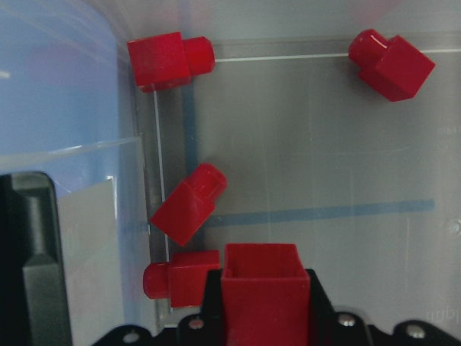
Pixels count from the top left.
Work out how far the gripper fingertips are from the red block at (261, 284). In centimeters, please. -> ~3.1 cm
